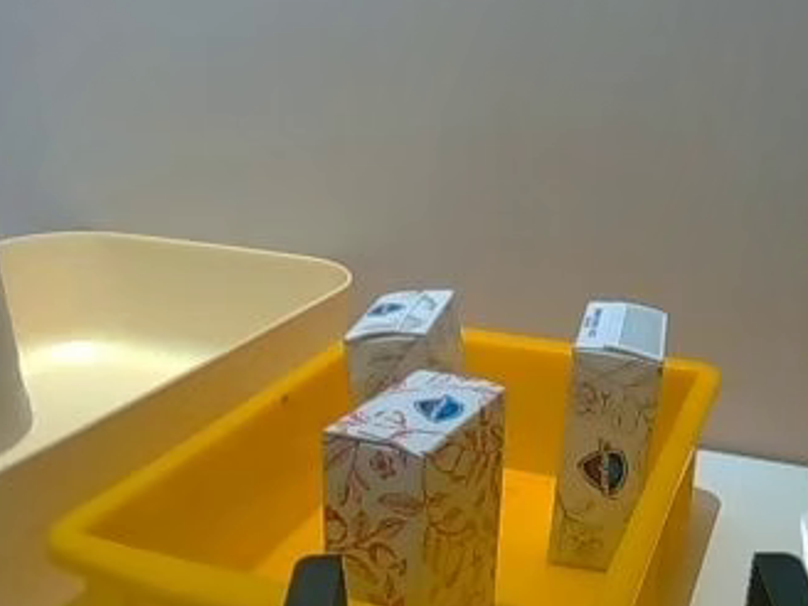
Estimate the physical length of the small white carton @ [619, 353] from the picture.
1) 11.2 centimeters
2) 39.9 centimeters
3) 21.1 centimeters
1
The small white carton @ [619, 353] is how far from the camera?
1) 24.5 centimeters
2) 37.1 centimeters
2
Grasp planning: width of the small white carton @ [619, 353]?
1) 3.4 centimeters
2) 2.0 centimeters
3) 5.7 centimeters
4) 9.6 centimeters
1
